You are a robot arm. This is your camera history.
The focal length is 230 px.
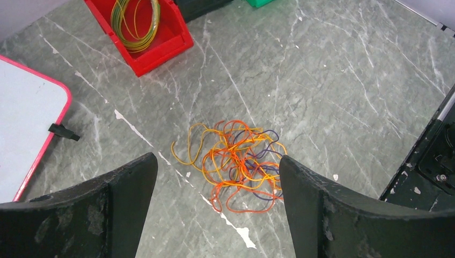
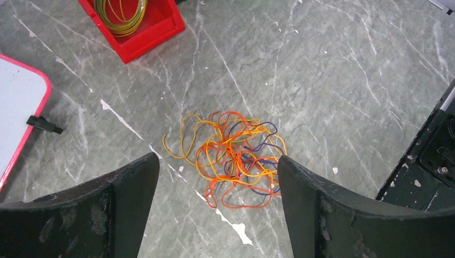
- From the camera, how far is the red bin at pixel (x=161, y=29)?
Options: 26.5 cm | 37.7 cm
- 37.7 cm
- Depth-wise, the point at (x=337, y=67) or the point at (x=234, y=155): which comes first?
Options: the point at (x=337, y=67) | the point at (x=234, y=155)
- the point at (x=234, y=155)
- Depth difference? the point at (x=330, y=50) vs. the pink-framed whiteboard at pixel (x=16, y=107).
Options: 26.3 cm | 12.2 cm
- 12.2 cm
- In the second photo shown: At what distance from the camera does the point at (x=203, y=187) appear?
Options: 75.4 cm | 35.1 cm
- 35.1 cm
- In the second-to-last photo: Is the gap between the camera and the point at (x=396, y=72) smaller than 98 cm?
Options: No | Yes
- Yes
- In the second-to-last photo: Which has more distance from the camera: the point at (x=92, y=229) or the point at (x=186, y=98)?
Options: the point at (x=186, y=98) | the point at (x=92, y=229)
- the point at (x=186, y=98)
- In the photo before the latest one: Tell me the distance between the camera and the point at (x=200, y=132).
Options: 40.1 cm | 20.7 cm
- 40.1 cm
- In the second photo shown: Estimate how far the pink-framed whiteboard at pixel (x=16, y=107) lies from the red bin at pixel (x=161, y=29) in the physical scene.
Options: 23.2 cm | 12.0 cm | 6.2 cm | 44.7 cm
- 23.2 cm
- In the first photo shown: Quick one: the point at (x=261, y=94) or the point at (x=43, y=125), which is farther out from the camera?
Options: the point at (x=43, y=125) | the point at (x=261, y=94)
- the point at (x=261, y=94)
